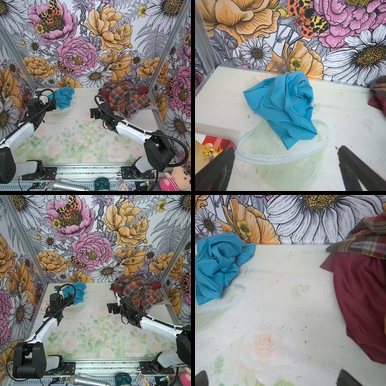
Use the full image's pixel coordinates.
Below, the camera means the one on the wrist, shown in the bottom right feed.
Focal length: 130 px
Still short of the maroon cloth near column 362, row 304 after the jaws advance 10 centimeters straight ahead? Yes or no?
yes

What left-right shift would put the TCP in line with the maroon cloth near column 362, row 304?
right 177 millimeters

